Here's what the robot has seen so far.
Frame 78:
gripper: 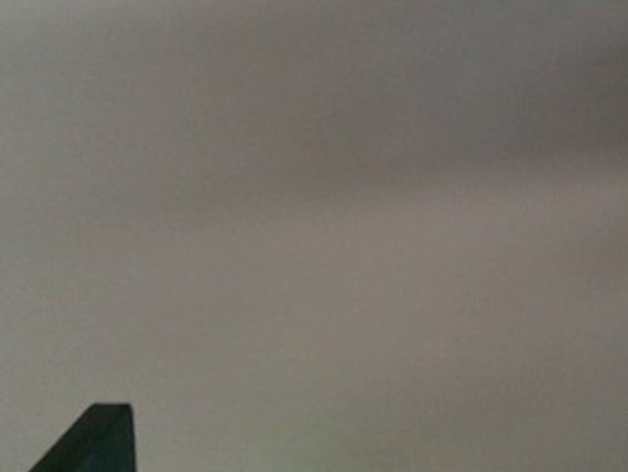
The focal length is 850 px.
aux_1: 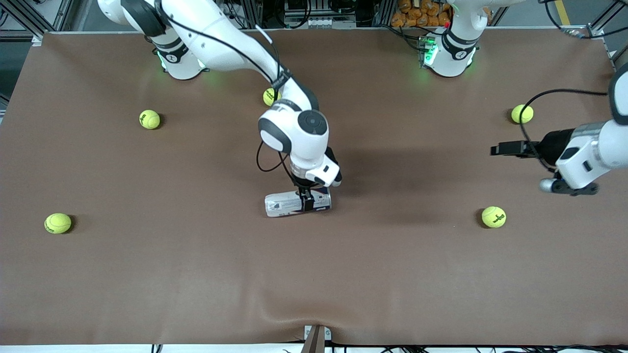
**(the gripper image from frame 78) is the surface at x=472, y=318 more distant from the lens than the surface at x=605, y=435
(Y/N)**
N

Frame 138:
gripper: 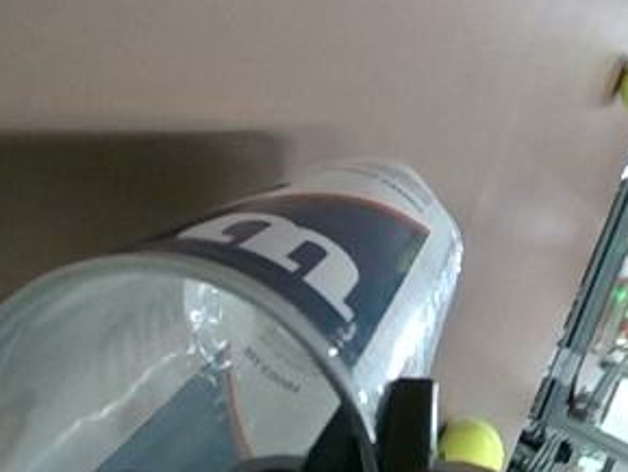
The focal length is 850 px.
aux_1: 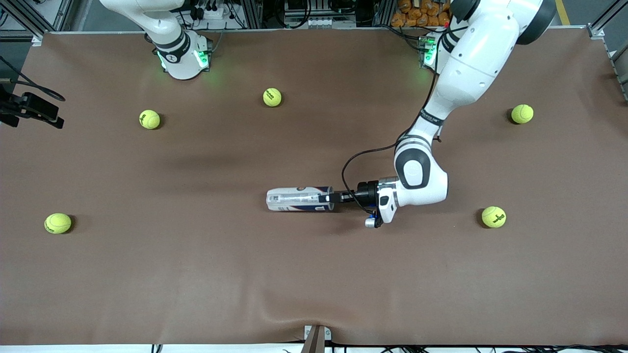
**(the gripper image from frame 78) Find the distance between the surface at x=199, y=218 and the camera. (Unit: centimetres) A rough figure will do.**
Maybe 51 cm.

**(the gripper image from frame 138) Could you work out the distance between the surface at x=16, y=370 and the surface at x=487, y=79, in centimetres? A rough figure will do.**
It comes to 40 cm.

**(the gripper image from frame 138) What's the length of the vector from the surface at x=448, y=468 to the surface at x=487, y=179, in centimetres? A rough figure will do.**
48 cm or so.

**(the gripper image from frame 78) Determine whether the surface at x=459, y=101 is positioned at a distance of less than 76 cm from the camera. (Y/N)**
Y

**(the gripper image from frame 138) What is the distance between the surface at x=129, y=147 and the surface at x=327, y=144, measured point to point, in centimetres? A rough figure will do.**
roughly 12 cm

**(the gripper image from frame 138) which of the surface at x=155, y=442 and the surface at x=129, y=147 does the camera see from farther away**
My answer is the surface at x=129, y=147.

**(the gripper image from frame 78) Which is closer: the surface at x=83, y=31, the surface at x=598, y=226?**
The surface at x=83, y=31, it seems.

